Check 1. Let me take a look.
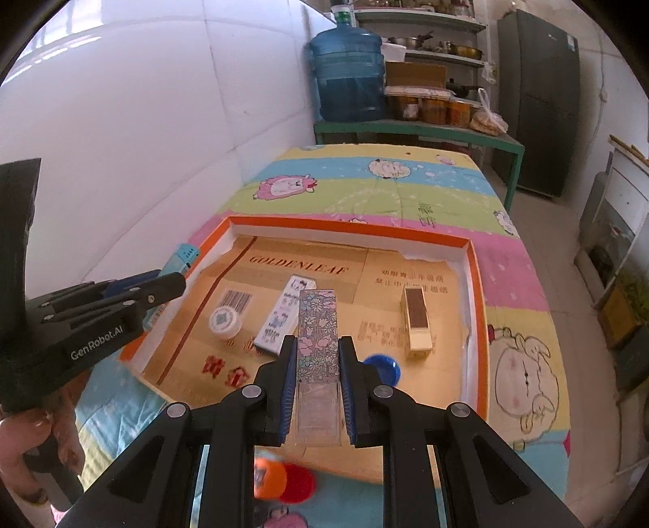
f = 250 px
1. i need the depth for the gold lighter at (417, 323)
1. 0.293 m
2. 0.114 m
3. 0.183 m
3
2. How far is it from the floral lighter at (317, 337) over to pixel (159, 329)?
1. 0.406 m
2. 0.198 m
2
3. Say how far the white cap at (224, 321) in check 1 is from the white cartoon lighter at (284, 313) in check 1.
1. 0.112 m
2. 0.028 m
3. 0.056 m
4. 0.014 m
3
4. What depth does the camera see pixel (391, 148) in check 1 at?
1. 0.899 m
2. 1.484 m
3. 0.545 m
3
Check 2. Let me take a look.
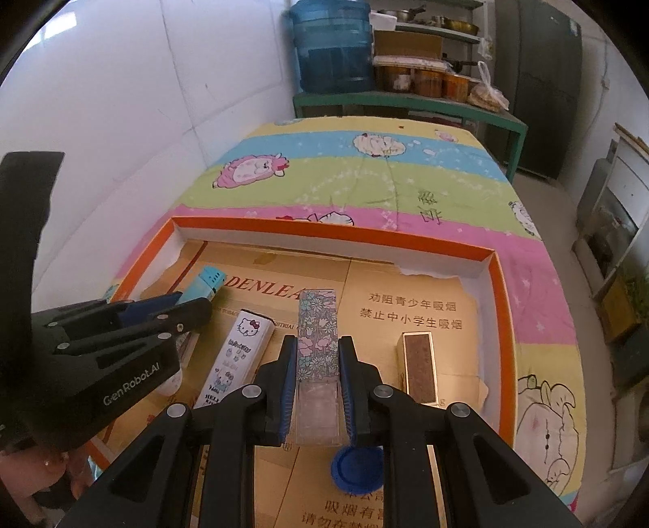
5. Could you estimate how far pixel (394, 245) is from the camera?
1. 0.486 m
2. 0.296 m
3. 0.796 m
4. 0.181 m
4
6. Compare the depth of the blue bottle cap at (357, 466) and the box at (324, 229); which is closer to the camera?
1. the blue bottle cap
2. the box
1
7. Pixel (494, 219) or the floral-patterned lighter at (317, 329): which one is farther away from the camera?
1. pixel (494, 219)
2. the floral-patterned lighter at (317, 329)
1
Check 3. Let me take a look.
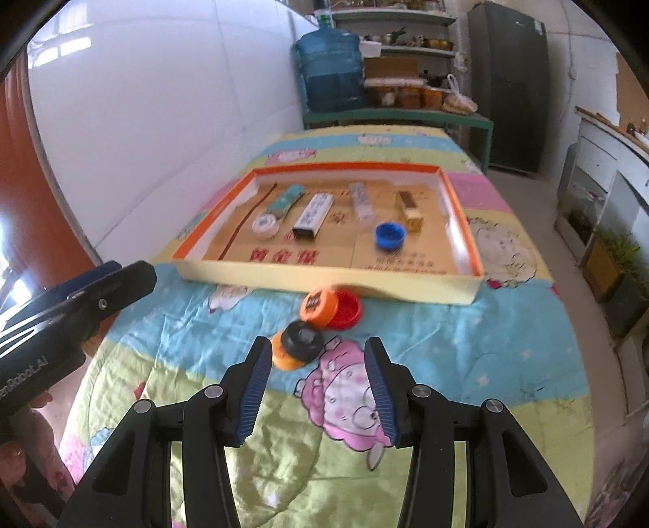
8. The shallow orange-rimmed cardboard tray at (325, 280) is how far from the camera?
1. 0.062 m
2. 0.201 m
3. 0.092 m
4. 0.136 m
2
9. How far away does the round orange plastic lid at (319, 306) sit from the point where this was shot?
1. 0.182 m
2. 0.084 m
1
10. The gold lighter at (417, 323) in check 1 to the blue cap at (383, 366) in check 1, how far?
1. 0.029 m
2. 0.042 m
2
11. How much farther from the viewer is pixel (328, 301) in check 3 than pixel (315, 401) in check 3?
0.028 m.
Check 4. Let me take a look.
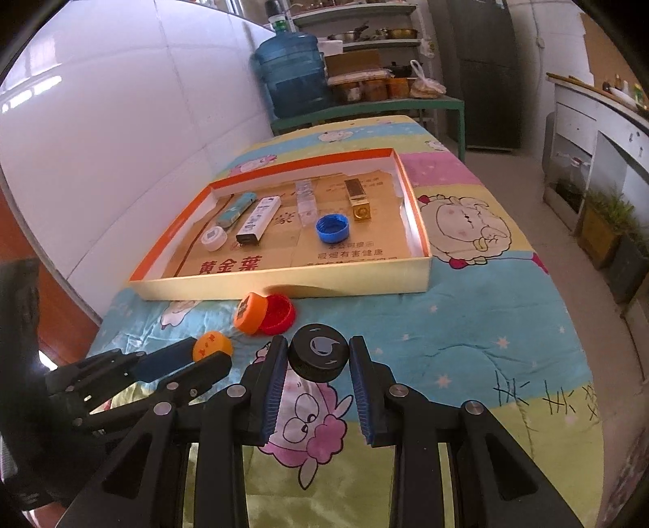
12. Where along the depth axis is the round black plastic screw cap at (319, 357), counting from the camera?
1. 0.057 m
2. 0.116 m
2
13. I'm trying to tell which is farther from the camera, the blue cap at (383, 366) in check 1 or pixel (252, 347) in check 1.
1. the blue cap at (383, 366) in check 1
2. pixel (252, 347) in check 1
2
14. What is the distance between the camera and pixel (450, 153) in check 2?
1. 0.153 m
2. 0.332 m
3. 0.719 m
2
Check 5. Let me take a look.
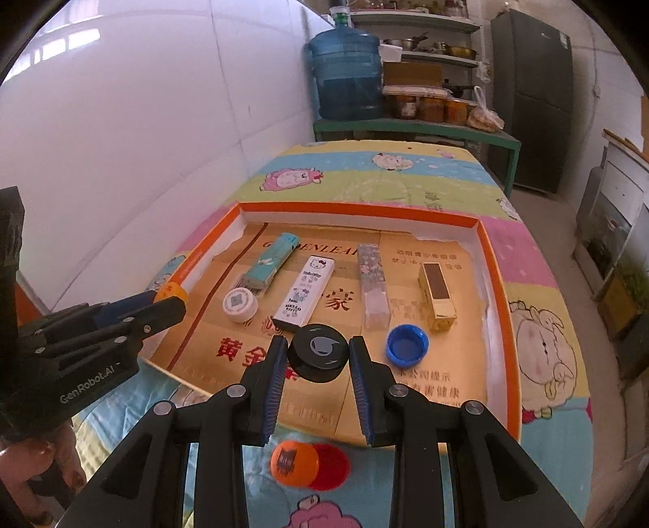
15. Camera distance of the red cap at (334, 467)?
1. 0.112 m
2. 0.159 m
1
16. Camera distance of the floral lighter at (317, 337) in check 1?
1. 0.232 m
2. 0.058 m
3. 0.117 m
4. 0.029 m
3
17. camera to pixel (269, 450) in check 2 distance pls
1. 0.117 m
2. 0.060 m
1
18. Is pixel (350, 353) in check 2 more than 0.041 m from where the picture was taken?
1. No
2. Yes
2
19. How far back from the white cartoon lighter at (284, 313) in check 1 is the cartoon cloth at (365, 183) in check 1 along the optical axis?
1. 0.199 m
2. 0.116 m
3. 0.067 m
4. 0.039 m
1
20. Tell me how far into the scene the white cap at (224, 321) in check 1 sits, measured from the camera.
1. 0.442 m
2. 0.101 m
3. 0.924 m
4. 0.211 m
4
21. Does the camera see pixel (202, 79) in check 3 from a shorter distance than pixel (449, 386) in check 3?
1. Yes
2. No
2
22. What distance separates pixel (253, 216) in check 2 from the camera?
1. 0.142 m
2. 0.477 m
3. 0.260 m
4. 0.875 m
3
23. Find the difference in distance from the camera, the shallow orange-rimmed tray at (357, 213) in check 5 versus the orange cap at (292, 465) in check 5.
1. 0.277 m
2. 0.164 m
2
